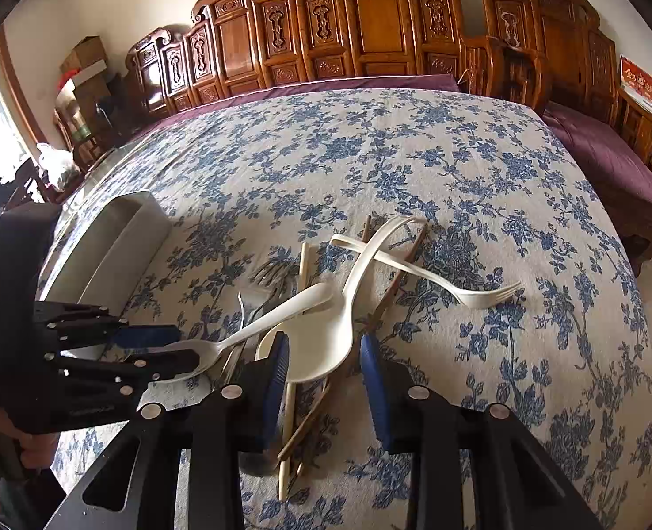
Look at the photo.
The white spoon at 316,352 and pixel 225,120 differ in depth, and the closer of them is the white spoon at 316,352.
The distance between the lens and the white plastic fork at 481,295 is 156 mm.
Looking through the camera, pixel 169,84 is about 1205 mm away.
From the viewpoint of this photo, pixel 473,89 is 636 mm away.
